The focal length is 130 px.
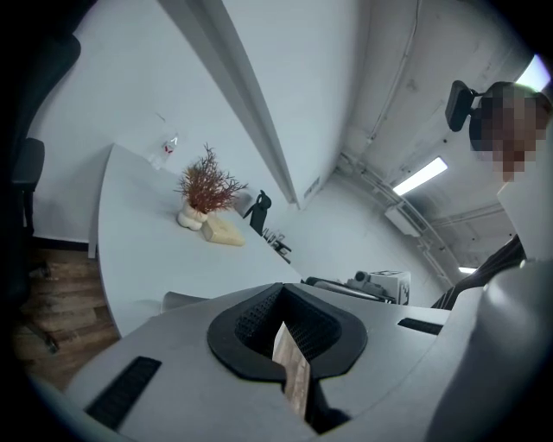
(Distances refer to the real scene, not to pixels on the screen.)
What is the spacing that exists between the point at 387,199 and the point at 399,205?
1.995 ft

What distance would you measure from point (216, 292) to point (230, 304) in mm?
291

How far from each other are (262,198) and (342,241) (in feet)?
8.66

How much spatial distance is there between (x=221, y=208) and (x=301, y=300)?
1.446 feet

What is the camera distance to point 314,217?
338.9 cm

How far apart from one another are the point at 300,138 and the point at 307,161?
54.2cm

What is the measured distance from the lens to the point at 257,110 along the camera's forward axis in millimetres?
787

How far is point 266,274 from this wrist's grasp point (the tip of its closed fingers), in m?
0.53

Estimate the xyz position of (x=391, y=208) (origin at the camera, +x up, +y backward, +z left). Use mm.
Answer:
(269, -2600, -2733)

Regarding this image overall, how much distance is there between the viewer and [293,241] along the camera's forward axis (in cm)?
341.2

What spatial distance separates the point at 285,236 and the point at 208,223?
3.07 metres

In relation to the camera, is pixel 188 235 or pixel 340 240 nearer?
pixel 188 235

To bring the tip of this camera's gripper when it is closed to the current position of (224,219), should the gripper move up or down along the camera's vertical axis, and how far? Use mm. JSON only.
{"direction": "up", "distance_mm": 52}

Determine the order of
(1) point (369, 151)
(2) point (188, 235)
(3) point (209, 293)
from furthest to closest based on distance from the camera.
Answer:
(1) point (369, 151), (2) point (188, 235), (3) point (209, 293)

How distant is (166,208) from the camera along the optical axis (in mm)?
392

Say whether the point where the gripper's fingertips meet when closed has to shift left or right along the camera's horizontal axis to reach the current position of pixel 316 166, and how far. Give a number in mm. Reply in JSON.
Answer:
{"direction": "right", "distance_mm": 638}

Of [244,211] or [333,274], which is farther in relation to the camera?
[333,274]

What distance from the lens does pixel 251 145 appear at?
1028mm

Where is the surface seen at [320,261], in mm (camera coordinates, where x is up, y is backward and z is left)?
(-1072, -3191, -1071)

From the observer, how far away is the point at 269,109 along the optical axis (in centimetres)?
71.8

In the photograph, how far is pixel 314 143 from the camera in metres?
1.53

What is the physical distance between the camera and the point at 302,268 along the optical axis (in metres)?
3.25

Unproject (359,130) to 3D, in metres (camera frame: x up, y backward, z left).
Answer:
(1.621, -1.896, -1.452)

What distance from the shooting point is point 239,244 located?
61.7 cm

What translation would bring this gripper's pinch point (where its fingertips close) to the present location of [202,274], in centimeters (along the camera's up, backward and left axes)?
(-9.5, -19.4, 21.2)

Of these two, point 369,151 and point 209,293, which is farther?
point 369,151

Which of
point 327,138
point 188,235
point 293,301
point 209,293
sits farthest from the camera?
point 327,138
